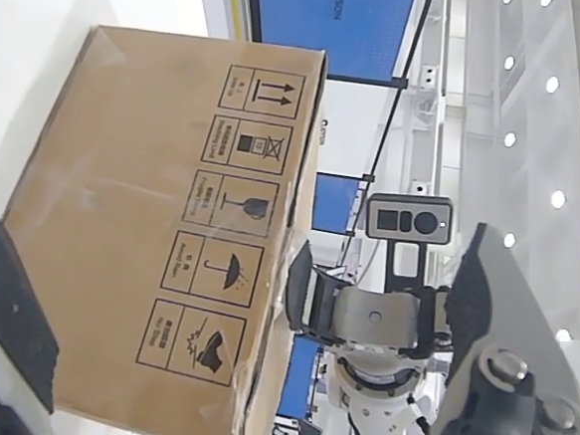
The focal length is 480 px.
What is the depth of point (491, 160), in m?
6.55
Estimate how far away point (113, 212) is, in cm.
25.3
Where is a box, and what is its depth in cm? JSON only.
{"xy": [157, 220], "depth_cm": 24.7}
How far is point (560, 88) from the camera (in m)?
6.02
